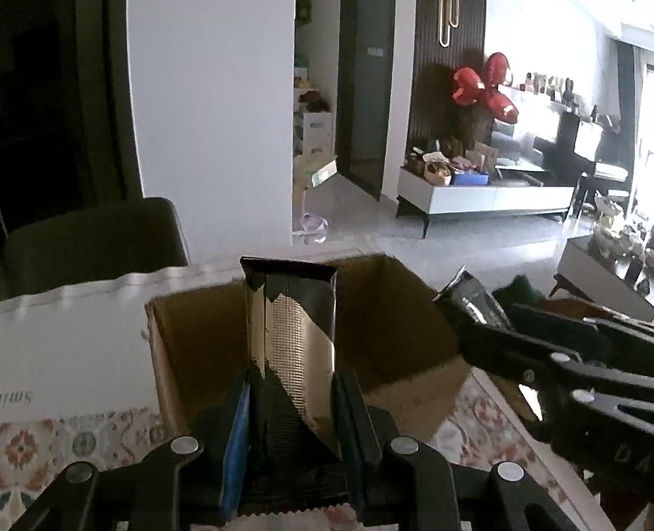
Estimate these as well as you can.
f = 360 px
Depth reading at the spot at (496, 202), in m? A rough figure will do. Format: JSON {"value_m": 2.5}
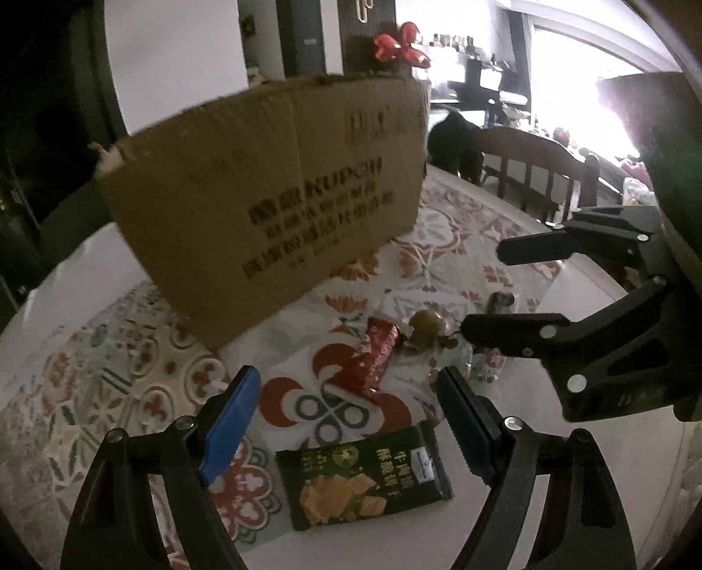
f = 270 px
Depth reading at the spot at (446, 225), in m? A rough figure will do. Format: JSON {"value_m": 0.3}
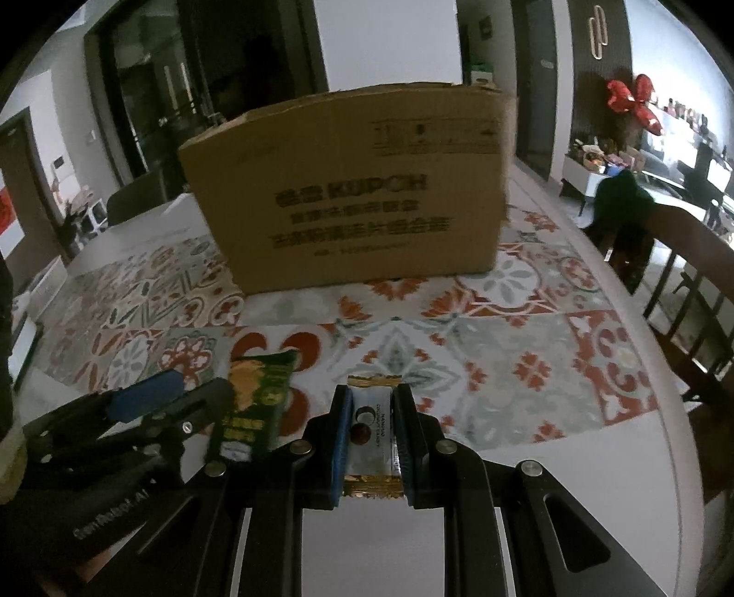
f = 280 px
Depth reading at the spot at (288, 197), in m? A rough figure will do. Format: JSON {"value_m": 0.2}
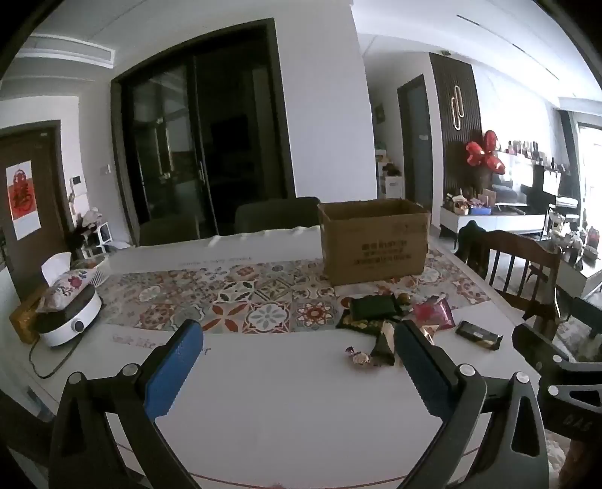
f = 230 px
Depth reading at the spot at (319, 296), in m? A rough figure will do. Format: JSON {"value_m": 0.5}
